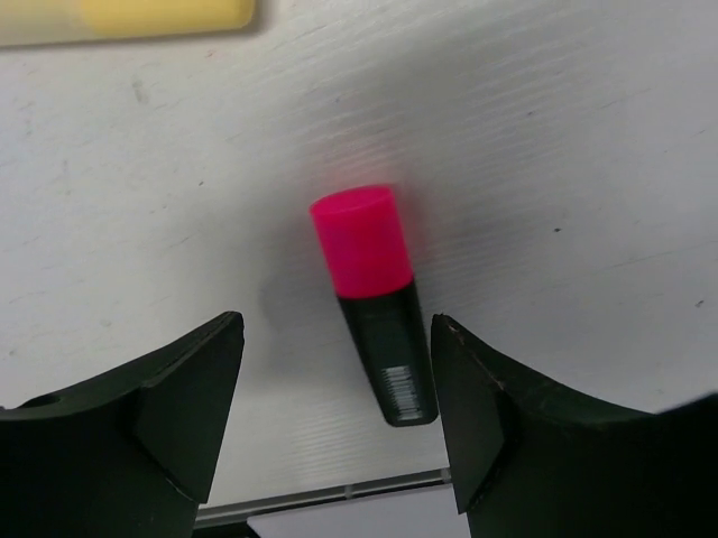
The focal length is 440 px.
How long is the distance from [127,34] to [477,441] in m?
0.130

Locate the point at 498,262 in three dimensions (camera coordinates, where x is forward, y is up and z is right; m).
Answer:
(0.153, 0.004, 0.052)

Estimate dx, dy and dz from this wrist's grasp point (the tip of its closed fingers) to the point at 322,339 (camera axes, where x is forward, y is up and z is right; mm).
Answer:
(28, -10, -6)

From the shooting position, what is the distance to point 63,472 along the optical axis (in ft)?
0.197

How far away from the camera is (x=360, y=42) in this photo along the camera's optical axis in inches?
4.71

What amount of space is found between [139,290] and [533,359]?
0.158m

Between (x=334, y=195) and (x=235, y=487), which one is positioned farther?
(x=235, y=487)

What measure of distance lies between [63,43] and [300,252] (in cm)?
9.3

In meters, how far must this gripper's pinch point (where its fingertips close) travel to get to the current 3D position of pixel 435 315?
0.035

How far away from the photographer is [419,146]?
0.438 ft

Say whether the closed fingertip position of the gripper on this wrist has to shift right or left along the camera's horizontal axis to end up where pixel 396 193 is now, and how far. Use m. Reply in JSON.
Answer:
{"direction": "right", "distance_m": 0.020}

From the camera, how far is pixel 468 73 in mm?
122

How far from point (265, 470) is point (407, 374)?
113mm

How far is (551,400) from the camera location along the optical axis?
76 millimetres

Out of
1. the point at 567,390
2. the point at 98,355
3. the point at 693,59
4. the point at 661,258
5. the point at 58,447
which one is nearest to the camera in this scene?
the point at 58,447

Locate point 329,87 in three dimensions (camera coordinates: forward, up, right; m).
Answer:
(0.127, 0.054, -0.006)

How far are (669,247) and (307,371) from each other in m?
0.141

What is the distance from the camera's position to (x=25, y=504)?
0.057 metres

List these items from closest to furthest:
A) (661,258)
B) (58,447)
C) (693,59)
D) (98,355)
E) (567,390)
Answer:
(58,447) → (567,390) → (693,59) → (661,258) → (98,355)

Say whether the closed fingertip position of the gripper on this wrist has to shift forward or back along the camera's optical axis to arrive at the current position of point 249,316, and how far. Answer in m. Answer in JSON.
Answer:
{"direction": "forward", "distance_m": 0.025}

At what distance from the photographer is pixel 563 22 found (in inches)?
4.47

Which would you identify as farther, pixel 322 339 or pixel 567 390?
pixel 322 339

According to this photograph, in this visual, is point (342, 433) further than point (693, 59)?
Yes

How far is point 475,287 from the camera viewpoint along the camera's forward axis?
0.522 ft

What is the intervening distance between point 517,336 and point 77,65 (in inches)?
6.84

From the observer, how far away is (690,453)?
3.9 centimetres

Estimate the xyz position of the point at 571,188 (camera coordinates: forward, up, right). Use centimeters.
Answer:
(13.7, 2.6, 6.9)
